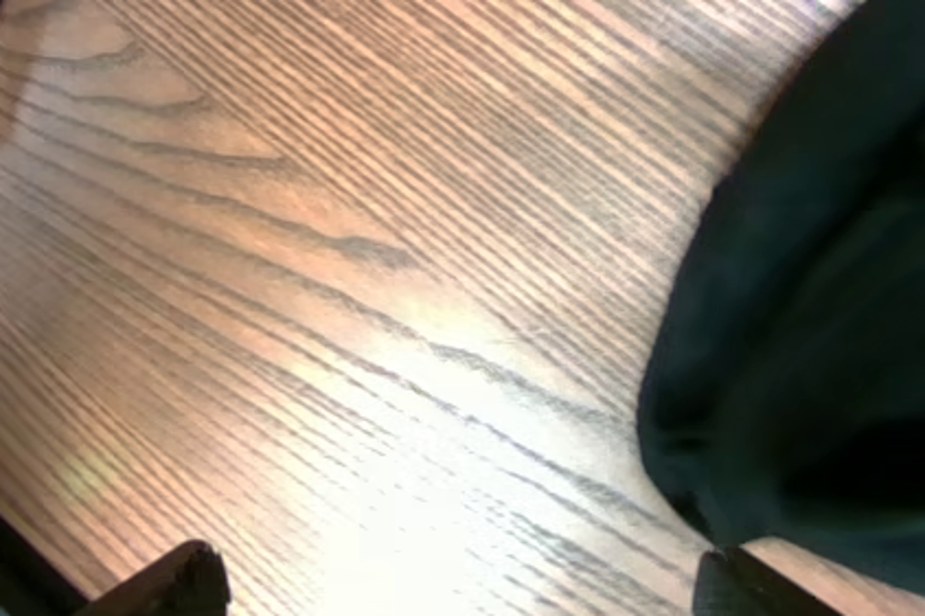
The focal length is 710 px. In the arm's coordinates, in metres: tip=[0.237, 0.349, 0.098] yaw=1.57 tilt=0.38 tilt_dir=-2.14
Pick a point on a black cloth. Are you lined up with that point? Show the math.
Black cloth: at (906, 389)
Spot straight below the gripper: (586, 367)
Gap right in the image ≈ 0.075 m
Gap up in the image ≈ 0.003 m
Image right, in the arm's axes = (cos(yaw), sin(yaw)) = (cos(1.57), sin(1.57)) = (0.001, 1.000)
Image up, in the arm's axes = (-sin(yaw), cos(yaw)) = (-1.000, 0.001)
Move = gap right · image right + gap up · image up = 0.075 · (0.001, 1.000) + 0.003 · (-1.000, 0.001) = (-0.003, 0.075) m
New position = tip + move = (0.237, 0.349) + (-0.003, 0.075) = (0.234, 0.424) m
Length of the move = √((-0.003)² + 0.075²) = 0.075 m
Lined up (within 0.02 m)? 0.075 ≥ 0.02, so no
